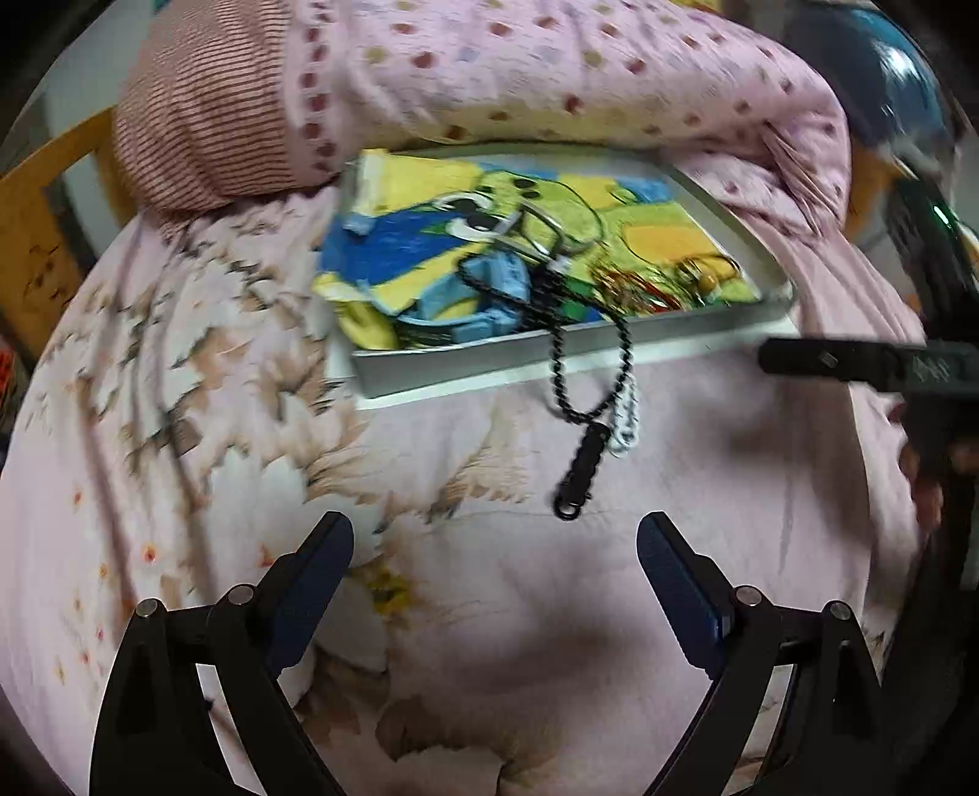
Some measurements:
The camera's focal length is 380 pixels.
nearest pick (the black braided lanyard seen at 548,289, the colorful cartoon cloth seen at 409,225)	The black braided lanyard.
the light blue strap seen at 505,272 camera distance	18 cm.
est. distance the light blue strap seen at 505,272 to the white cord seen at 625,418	10 cm.
